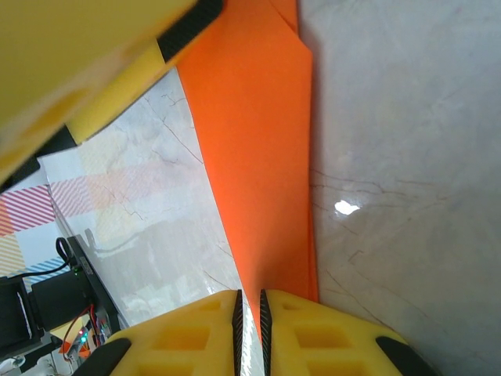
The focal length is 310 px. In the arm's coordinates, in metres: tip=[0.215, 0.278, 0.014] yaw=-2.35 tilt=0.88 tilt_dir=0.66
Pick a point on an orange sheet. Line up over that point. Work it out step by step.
Orange sheet: pixel (258, 141)
Where the gripper would land: (264, 297)
Error right in the image ≈ -0.003 m
Error up in the image ≈ 0.049 m
Image right, in the arm's axes = (cos(yaw), sin(yaw)) = (cos(-2.35), sin(-2.35)) = (-0.703, -0.711)
Image up, in the arm's axes = (-sin(yaw), cos(yaw)) = (0.711, -0.703)
Move = error right × image right + error up × image up = -0.003 × (-0.703, -0.711) + 0.049 × (0.711, -0.703) = (0.037, -0.032) m
New position = tip + move = (0.215, 0.278) + (0.037, -0.032) = (0.252, 0.246) m
Length of the move = √(0.037² + (-0.032)²) = 0.049 m
Lined up before moving (within 0.02 m)? 0.049 ≥ 0.02, so no
